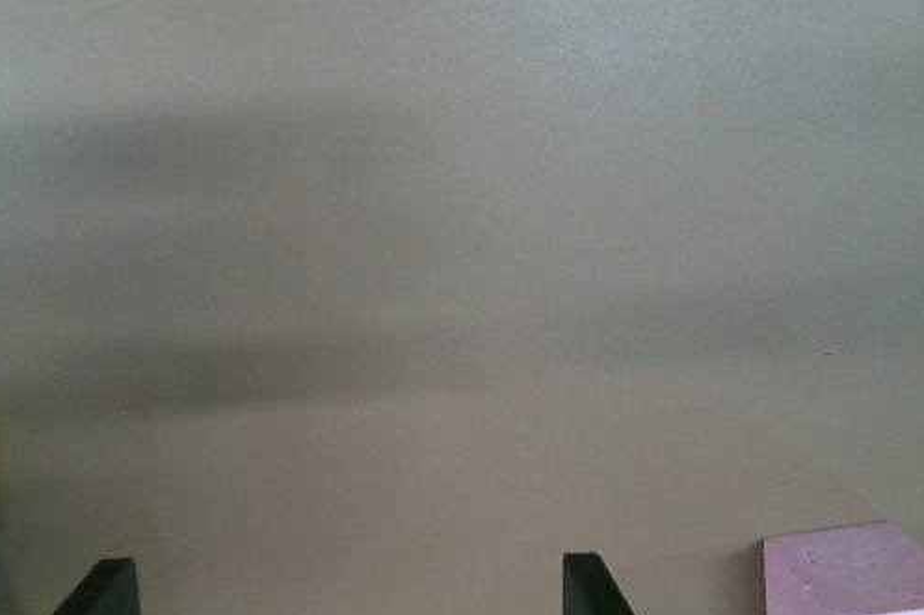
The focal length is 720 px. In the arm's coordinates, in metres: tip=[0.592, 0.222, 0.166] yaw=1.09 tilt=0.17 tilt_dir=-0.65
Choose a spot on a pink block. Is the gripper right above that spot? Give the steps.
Pink block: at (865, 610)
Spot straight below the gripper: (383, 324)
Offset right in the picture: about 0.207 m
Offset up in the picture: about -0.114 m
Picture right, in the arm's axes = (cos(yaw), sin(yaw)) = (cos(1.09), sin(1.09)) = (0.462, 0.887)
Picture up, in the arm's axes = (-sin(yaw), cos(yaw)) = (-0.887, 0.462)
Move = offset right * picture right + offset up * picture up = 0.207 * (0.462, 0.887) + (-0.114) * (-0.887, 0.462) = (0.197, 0.131) m
Goal = tip + move = (0.592, 0.222) + (0.197, 0.131) = (0.789, 0.353) m
Distance to move = sqrt(0.197^2 + 0.131^2) = 0.237 m
Lined up (within 0.02 m)? 0.237 >= 0.02, so no
